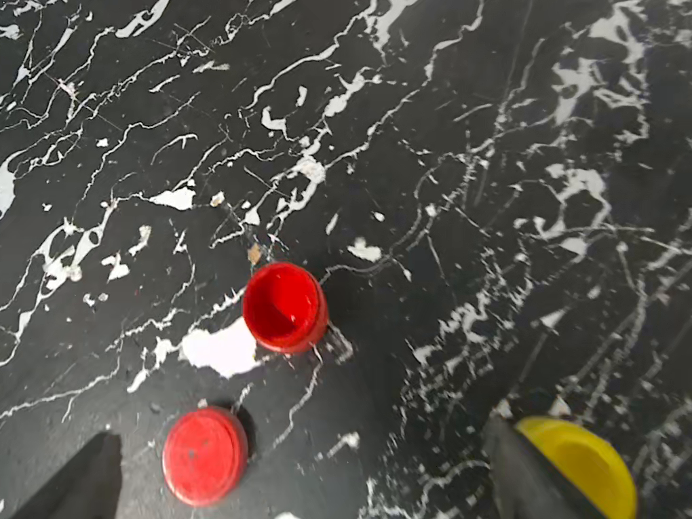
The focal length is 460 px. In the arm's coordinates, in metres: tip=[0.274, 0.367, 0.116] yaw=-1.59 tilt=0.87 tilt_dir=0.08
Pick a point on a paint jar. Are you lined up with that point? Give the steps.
Paint jar: pixel (283, 306)
Spot straight below the gripper: (339, 429)
Gap right in the picture ≈ -0.022 m
Gap up in the picture ≈ 0.045 m
Picture right, in the arm's axes = (cos(yaw), sin(yaw)) = (cos(-1.59), sin(-1.59)) = (-0.019, -1.000)
Picture up, in the arm's axes = (-sin(yaw), cos(yaw)) = (1.000, -0.019)
Move = gap right × picture right + gap up × picture up = -0.022 × (-0.019, -1.000) + 0.045 × (1.000, -0.019) = (0.045, 0.021) m
Goal = tip + move = (0.274, 0.367) + (0.045, 0.021) = (0.319, 0.388) m
Length of the move = √(0.045² + 0.021²) = 0.050 m
Lined up (within 0.02 m)? 0.050 ≥ 0.02, so no
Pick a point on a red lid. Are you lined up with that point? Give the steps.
Red lid: pixel (207, 436)
Spot straight below the gripper: (339, 429)
Gap right in the picture ≈ -0.053 m
Gap up in the picture ≈ -0.003 m
Picture right, in the arm's axes = (cos(yaw), sin(yaw)) = (cos(-1.59), sin(-1.59)) = (-0.019, -1.000)
Picture up, in the arm's axes = (-sin(yaw), cos(yaw)) = (1.000, -0.019)
Move = gap right × picture right + gap up × picture up = -0.053 × (-0.019, -1.000) + (-0.003) × (1.000, -0.019) = (-0.002, 0.053) m
Goal = tip + move = (0.274, 0.367) + (-0.002, 0.053) = (0.272, 0.420) m
Length of the move = √((-0.002)² + 0.053²) = 0.053 m
Lined up (within 0.02 m)? 0.053 ≥ 0.02, so no
